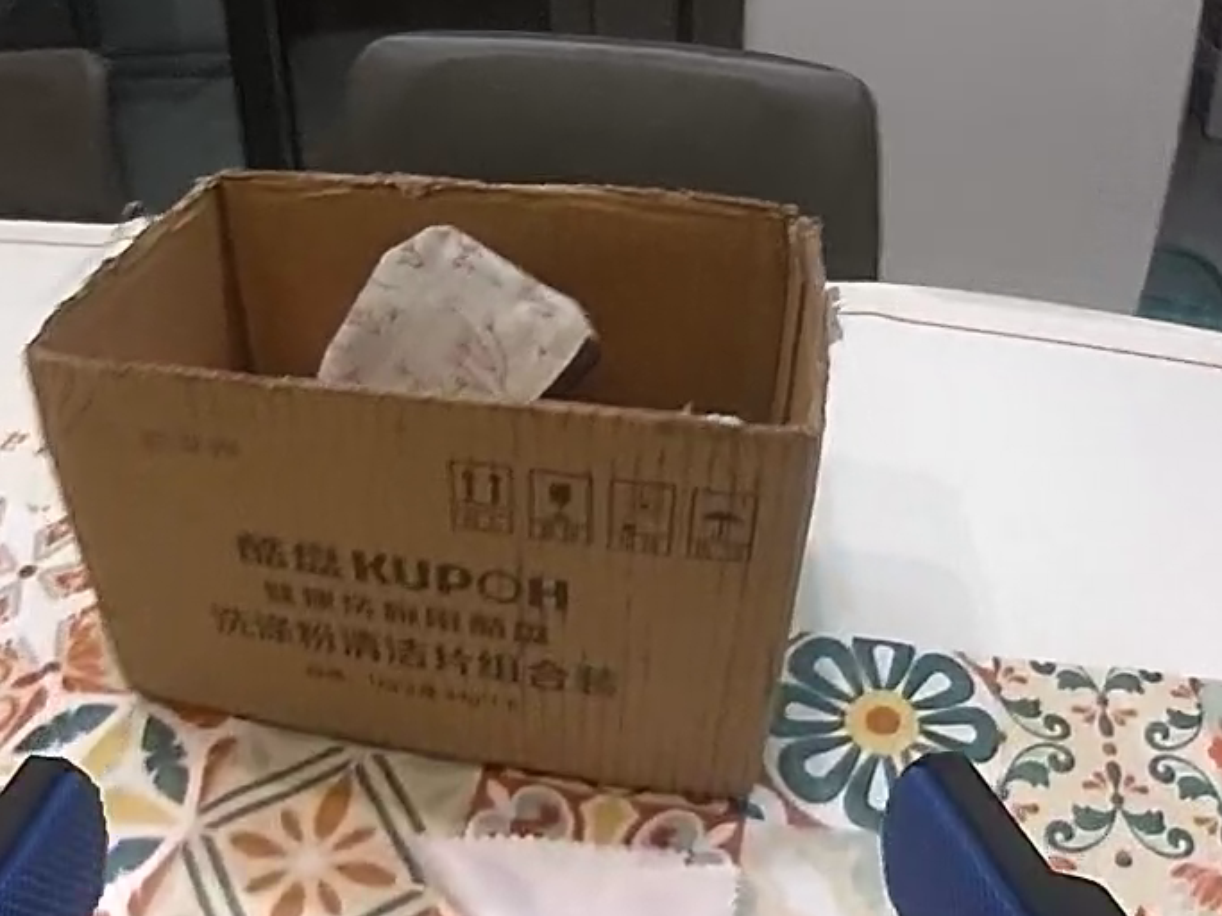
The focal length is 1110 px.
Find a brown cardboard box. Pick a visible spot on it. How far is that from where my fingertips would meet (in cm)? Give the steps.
Where the fingertips would meet: at (502, 764), depth ≈ 12.9 cm
Brown cardboard box: at (560, 587), depth ≈ 30.6 cm
Ahead = object depth - fingertip depth = 30.6 - 12.9 = 17.7 cm
Right of the fingertips ≈ 1.8 cm
Down from the fingertips ≈ -0.1 cm
Straight-line distance = √(ahead² + right² + down²) = √(17.7² + 1.8² + (-0.1)²) = 17.8 cm
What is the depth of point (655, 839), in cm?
34.5
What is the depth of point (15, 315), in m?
0.659
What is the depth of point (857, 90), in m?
0.638
